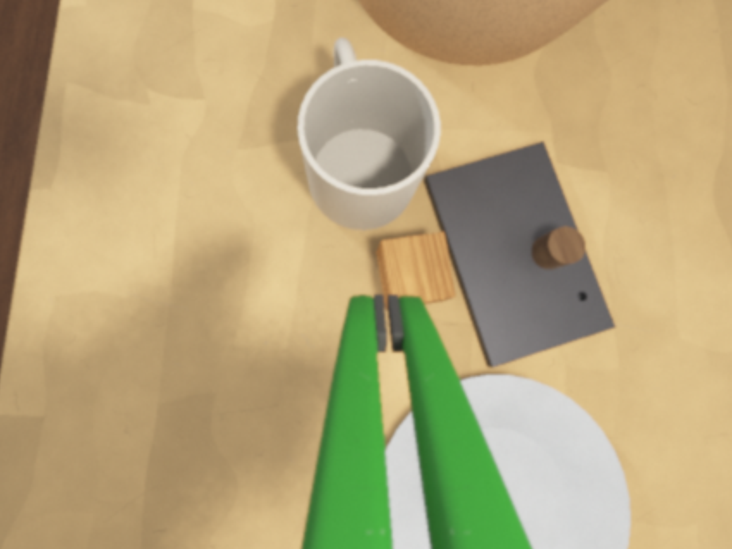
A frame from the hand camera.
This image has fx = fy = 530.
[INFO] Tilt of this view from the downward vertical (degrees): 7
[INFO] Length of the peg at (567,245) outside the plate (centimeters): 3
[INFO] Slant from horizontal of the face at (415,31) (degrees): 78
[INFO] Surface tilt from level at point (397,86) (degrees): 90
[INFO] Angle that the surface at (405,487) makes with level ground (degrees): 18
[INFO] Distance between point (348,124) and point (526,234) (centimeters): 15
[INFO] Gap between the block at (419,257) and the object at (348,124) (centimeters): 2
